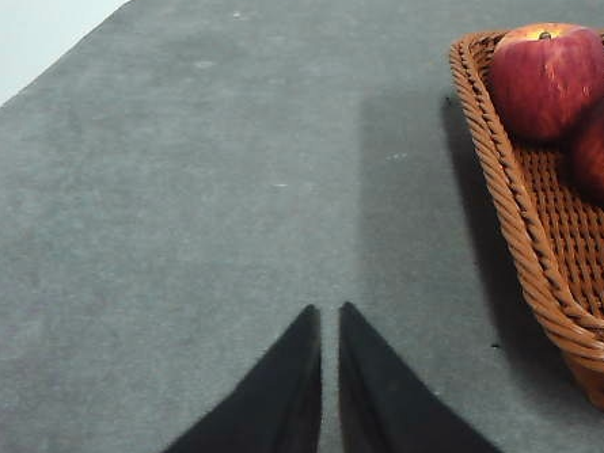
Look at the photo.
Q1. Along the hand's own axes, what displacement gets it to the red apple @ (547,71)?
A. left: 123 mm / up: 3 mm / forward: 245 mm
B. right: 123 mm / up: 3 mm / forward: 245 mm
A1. B

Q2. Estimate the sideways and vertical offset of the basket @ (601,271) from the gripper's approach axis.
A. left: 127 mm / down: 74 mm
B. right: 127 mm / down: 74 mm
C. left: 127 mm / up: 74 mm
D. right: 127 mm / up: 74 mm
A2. B

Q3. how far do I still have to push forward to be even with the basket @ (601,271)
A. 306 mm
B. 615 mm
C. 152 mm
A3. C

